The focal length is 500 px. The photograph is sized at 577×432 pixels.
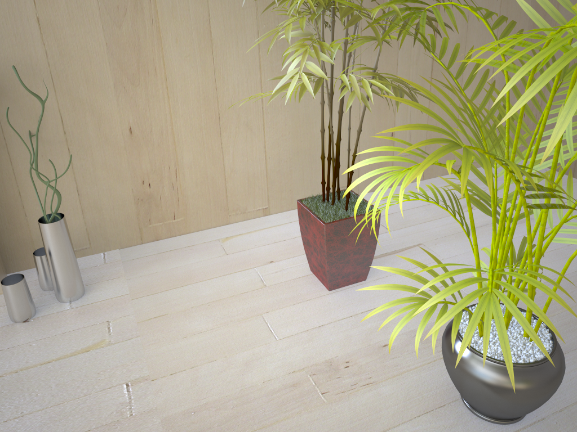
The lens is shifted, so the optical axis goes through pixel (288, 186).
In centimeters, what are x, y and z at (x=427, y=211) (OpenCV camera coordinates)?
(59, 11, 213)

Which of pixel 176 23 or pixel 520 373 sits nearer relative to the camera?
pixel 520 373

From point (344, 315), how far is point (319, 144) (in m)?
0.85

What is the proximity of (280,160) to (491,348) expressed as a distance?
3.98ft

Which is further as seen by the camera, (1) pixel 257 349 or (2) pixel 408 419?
(1) pixel 257 349

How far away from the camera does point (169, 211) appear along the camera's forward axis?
6.45 ft

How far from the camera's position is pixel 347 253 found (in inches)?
61.9

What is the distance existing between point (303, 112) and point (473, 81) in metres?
0.89

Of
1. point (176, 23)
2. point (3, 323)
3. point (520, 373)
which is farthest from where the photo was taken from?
point (176, 23)

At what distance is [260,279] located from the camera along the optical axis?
1.71 metres

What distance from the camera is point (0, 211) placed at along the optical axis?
172 centimetres

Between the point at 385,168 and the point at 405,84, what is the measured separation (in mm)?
528

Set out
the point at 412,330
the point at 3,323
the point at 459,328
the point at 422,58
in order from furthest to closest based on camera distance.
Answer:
the point at 422,58
the point at 3,323
the point at 412,330
the point at 459,328

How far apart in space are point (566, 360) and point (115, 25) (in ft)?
5.49

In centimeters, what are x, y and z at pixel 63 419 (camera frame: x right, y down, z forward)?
(-54, 56, 119)

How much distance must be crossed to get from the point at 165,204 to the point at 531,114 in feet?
4.44

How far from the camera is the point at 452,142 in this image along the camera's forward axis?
719mm

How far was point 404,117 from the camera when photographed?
2267 millimetres

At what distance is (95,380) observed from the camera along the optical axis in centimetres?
130

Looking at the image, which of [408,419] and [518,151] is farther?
[408,419]

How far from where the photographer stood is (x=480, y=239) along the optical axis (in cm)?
189

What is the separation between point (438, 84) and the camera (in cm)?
228

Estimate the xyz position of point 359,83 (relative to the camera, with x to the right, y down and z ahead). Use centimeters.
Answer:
(30, -43, 211)
